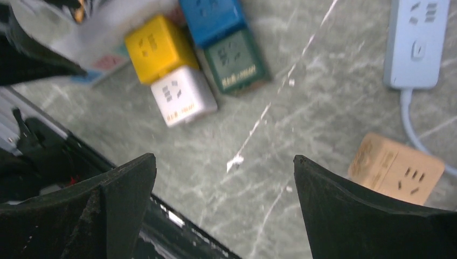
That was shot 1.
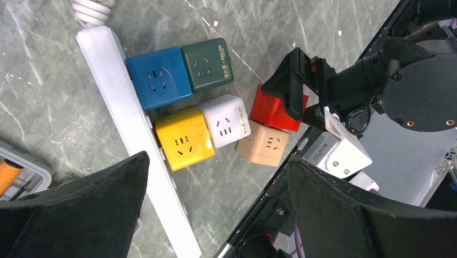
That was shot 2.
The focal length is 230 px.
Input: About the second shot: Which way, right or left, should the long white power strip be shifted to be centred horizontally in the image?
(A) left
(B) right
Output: B
